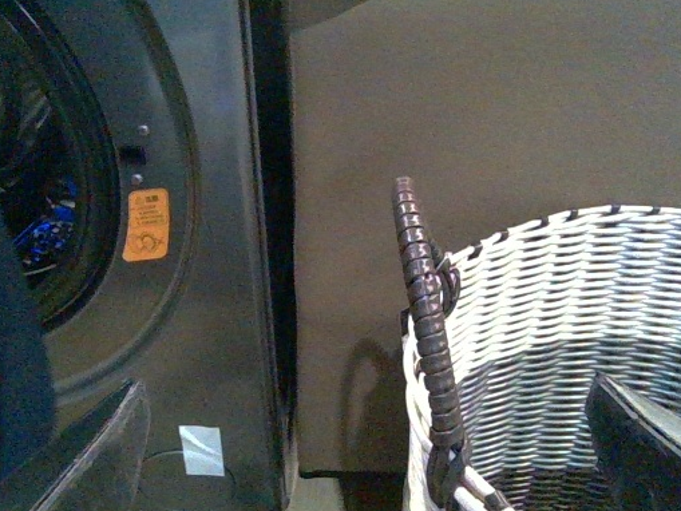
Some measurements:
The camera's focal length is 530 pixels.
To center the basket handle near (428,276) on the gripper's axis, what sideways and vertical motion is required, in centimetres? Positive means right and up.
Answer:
(3.6, -3.3)
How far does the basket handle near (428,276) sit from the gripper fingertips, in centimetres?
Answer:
11.0
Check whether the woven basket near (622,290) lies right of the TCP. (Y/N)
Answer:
Y.
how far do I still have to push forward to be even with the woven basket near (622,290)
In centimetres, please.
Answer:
29.3
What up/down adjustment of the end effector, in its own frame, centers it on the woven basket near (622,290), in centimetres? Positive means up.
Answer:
-16.3
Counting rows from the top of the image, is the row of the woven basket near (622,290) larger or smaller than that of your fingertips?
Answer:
Smaller.
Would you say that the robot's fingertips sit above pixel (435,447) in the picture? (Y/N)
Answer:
Y.
